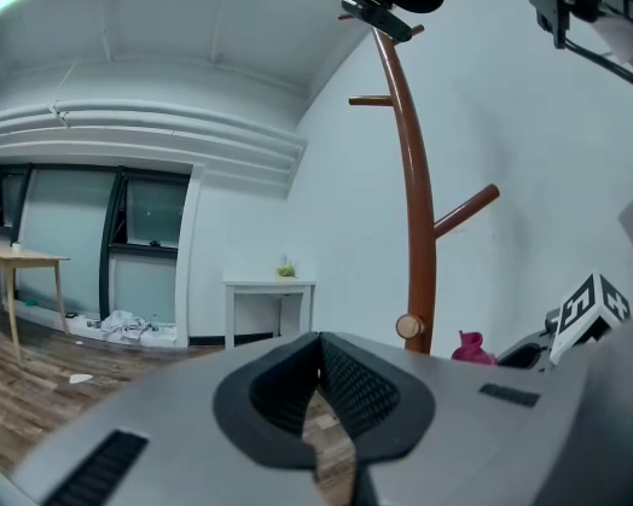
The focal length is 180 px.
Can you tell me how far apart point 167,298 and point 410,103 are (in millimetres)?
2736

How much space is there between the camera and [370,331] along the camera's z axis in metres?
0.785

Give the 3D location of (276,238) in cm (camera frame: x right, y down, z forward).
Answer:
(-47.5, -16.9, 210.2)

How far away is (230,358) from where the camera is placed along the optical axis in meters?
0.071

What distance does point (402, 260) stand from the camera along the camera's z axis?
660 millimetres

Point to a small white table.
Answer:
(269,283)

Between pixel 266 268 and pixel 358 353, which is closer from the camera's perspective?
pixel 358 353

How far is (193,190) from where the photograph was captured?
68.71 inches

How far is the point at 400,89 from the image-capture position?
15.3cm

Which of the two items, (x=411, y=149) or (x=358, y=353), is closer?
(x=358, y=353)

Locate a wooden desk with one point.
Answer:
(1, 257)

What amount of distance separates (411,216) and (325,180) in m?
1.215

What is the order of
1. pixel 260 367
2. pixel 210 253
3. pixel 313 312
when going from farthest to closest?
1. pixel 210 253
2. pixel 313 312
3. pixel 260 367

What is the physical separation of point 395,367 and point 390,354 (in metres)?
0.013

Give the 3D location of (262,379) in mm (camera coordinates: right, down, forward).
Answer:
(-21, 50, 62)

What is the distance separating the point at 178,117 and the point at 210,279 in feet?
5.696

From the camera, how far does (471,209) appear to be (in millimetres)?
133

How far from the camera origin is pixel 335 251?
1.083 metres

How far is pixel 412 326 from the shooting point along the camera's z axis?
5.14 inches
